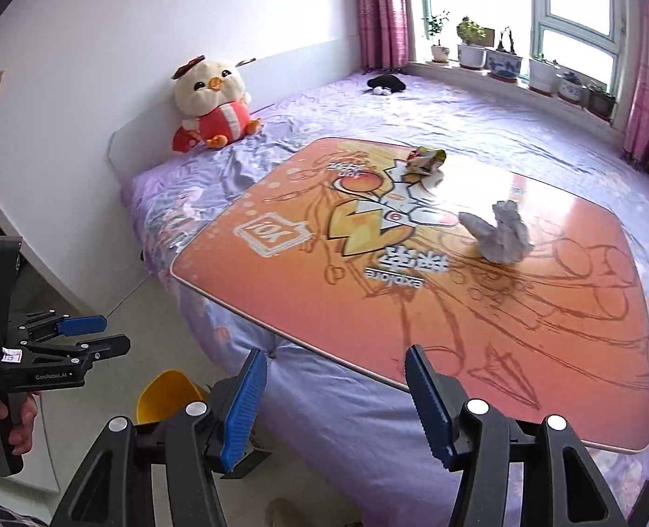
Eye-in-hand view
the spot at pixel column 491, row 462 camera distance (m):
0.049
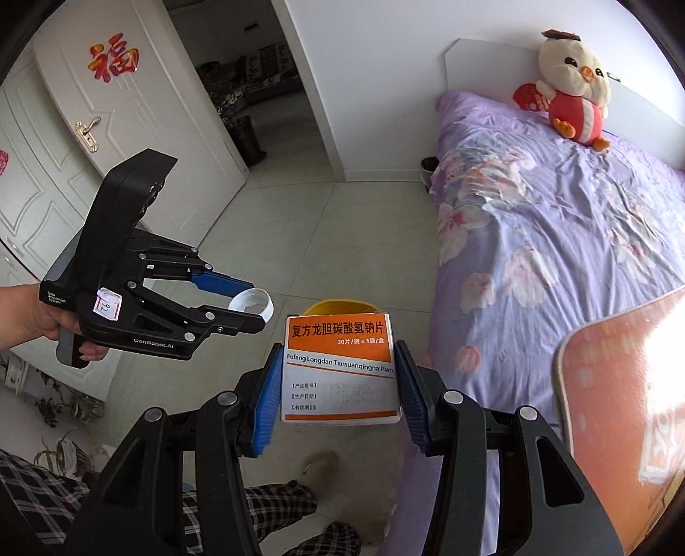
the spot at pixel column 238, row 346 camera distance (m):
1.013
